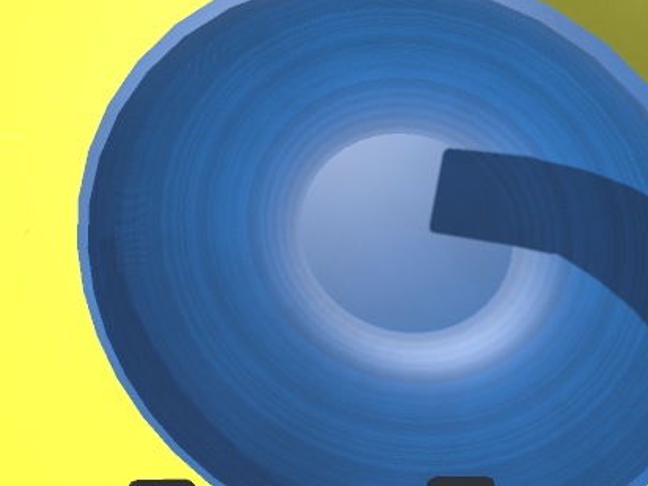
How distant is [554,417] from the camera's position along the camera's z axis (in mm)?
207

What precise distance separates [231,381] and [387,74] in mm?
97

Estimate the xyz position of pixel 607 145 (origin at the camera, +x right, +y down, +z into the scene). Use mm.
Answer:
(63, -21, 179)

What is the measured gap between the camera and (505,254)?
21.1 cm

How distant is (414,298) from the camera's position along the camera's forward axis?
0.732ft

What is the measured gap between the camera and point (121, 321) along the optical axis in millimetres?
209

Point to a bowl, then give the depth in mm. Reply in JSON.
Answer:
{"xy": [403, 255], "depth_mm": 219}

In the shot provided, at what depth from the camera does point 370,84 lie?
20.1 centimetres

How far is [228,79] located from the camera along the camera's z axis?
0.20 metres

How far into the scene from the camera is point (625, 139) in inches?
6.77

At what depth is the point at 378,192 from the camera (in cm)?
21.4

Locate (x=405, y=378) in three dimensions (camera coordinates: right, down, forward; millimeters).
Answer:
(24, 39, 231)
